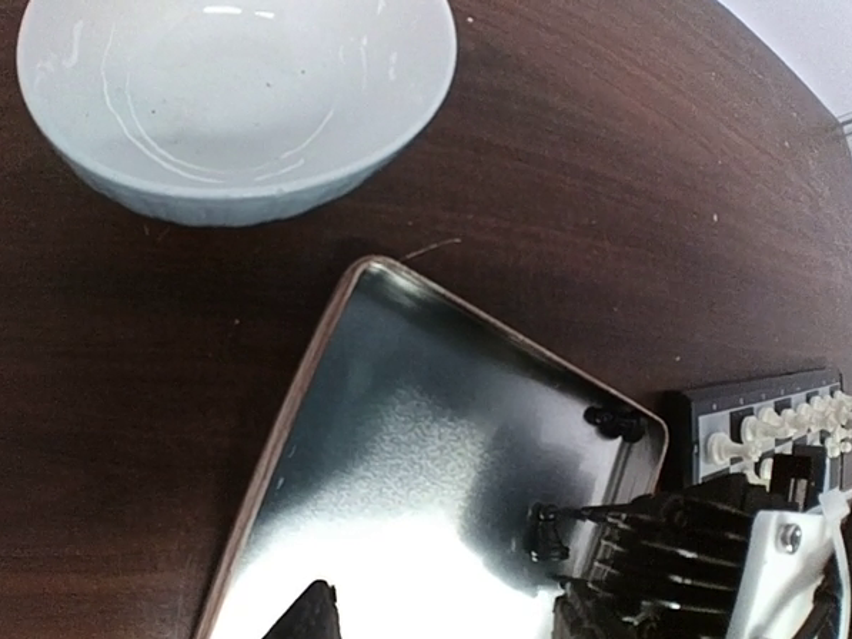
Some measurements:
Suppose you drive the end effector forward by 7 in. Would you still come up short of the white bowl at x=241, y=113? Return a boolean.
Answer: false
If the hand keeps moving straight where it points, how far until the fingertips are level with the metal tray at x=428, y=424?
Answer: 8.6 cm
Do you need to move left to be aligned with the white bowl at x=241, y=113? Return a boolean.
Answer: true
